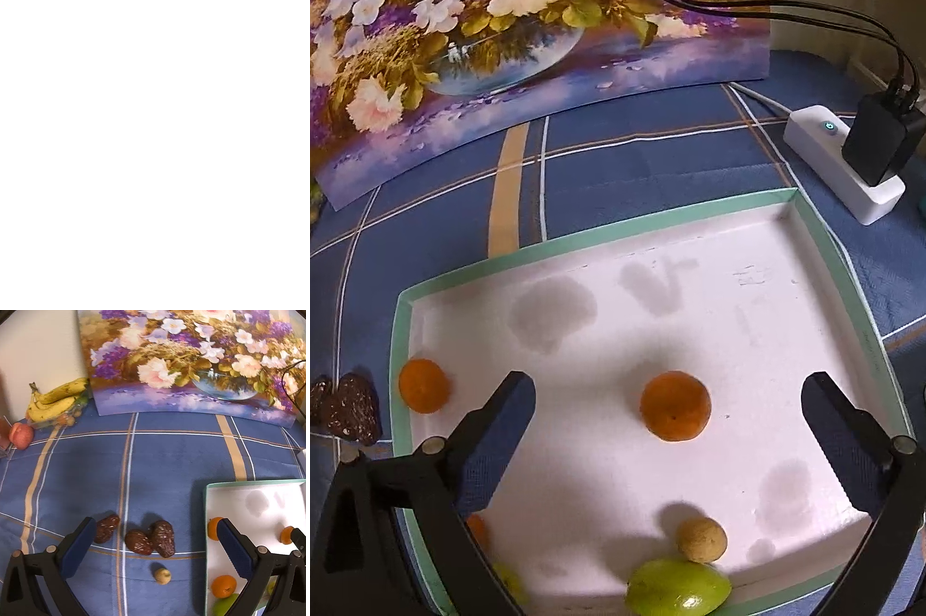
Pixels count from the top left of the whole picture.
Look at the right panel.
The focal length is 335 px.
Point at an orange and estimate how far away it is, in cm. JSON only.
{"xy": [676, 406], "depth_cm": 14.9}
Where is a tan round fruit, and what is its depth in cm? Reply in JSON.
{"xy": [702, 539], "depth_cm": 12.3}
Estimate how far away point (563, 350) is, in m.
0.192
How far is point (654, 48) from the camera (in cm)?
27.6
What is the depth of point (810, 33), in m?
0.352
